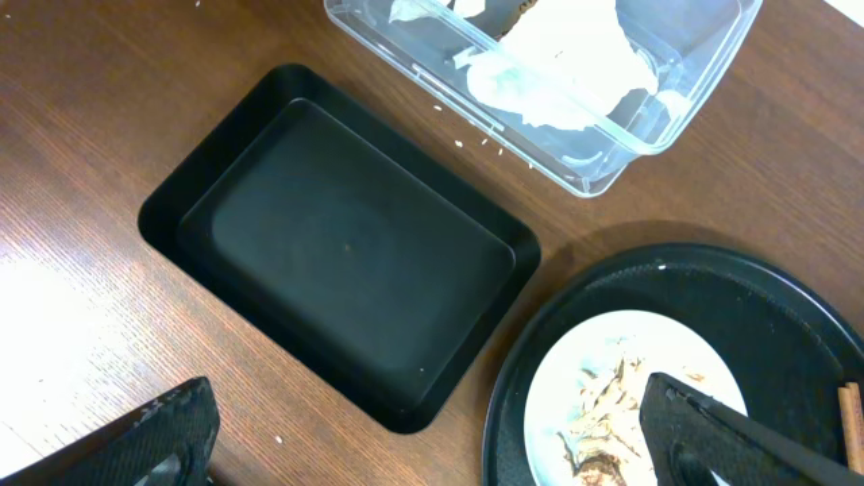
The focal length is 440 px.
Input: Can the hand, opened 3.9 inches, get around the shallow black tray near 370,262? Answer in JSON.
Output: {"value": false}
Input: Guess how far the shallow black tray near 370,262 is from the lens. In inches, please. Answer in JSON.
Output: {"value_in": 14.7}
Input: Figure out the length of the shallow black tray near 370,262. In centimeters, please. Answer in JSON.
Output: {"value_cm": 27.8}
